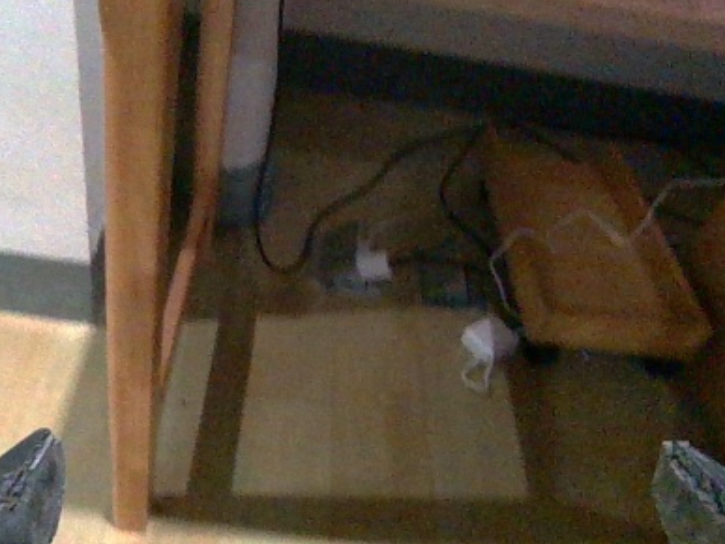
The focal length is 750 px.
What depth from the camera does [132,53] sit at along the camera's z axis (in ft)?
1.322

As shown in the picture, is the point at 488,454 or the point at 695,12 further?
the point at 488,454

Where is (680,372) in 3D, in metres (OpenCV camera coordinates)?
(0.461, 0.147, 1.126)

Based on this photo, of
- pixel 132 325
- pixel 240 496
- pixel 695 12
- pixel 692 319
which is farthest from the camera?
pixel 692 319

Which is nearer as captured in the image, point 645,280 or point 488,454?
point 488,454

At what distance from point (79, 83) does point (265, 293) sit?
1.395 ft

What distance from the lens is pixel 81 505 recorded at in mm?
757

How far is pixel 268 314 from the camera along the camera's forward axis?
1.023 meters

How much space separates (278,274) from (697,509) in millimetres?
1005

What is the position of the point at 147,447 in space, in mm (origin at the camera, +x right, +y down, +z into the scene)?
(-193, 157, 649)

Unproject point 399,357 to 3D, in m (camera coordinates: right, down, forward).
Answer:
(0.049, 0.116, 1.019)

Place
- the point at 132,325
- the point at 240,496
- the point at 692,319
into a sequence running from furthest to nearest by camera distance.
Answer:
the point at 692,319 > the point at 240,496 > the point at 132,325

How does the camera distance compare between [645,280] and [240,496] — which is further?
[645,280]

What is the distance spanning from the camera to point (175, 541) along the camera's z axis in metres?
0.752

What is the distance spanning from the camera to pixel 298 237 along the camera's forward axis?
45.77 inches

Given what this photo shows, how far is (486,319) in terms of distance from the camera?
1091 mm

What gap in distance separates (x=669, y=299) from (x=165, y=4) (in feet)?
3.016

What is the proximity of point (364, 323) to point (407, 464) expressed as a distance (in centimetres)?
23.0

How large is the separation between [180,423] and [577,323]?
1.800 feet

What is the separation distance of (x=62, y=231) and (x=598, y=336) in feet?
2.366

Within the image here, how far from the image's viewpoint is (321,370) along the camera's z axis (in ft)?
3.179

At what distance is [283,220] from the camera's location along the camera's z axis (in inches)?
46.55

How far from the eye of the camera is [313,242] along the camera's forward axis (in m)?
1.159
